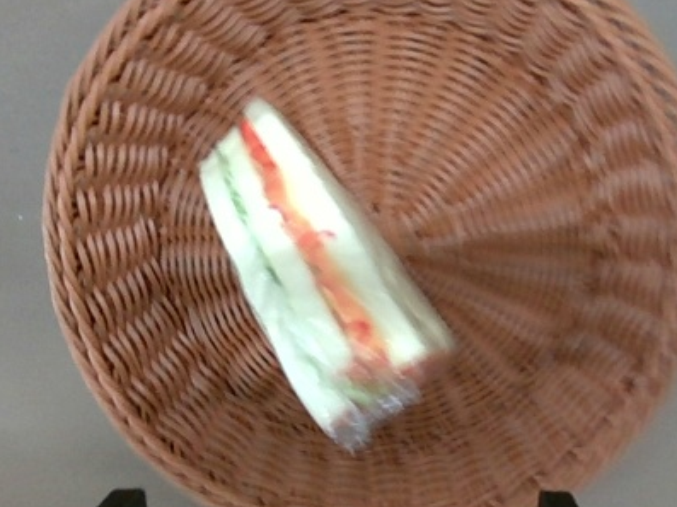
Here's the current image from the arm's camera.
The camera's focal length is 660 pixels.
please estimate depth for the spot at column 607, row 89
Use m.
0.281 m.
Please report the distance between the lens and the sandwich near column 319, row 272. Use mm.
249 mm.
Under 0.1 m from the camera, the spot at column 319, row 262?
Nope.
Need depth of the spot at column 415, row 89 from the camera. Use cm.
31.8 cm.
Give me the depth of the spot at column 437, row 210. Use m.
0.326 m.
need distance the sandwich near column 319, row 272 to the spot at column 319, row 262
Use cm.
0.4 cm.
